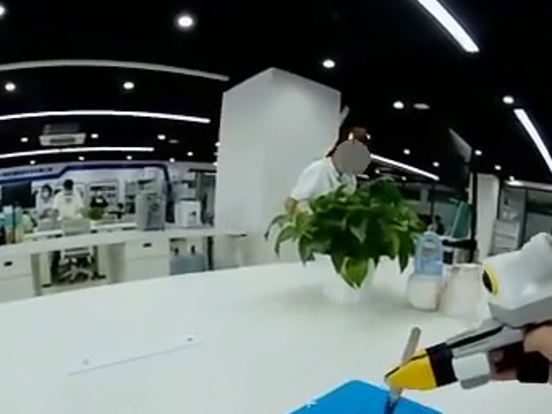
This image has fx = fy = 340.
The spot at (107, 110) sits 4.44 meters from the camera.
The spot at (110, 117) sits 5.02 meters from the camera.
The spot at (285, 233) sits 0.84 meters from the camera.
The spot at (288, 112) sits 3.39 meters from the camera.
The spot at (436, 385) sits 0.24 meters from the camera.
